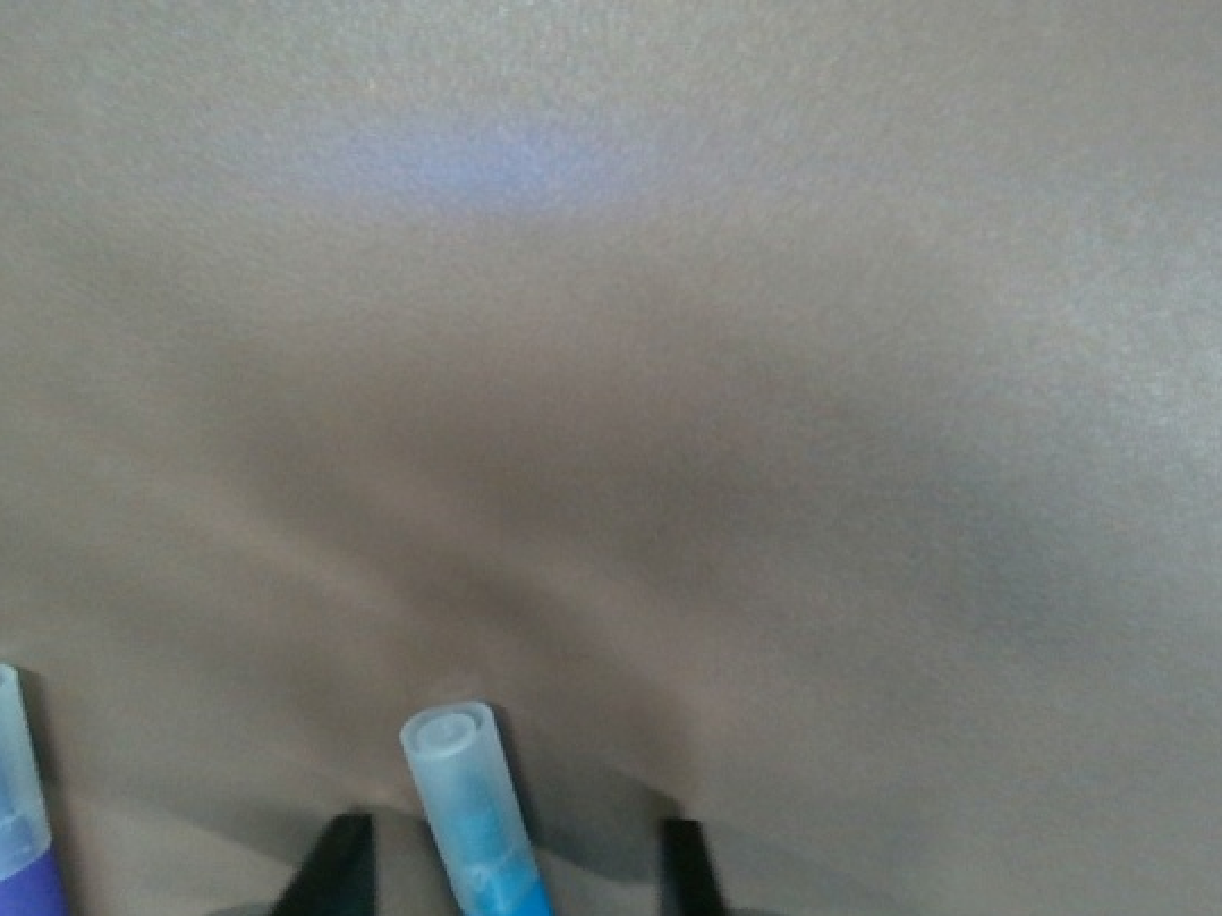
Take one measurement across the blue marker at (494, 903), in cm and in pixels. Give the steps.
True span ≈ 1.4 cm
Edges: (465, 913), (543, 889)
Span in the image = √((543 - 465)² + (913 - 889)²) = 82 px
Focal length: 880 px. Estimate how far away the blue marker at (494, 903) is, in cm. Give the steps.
Depth = focal length × true span / span in the image = 880 × 1.4 / 82 = 15.0 cm
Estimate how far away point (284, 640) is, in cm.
14.3
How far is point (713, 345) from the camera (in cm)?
12.3
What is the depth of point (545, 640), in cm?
14.2
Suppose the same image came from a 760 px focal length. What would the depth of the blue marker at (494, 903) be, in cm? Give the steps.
Depth = focal length × true span / span in the image = 760 × 1.4 / 82 = 13.0 cm
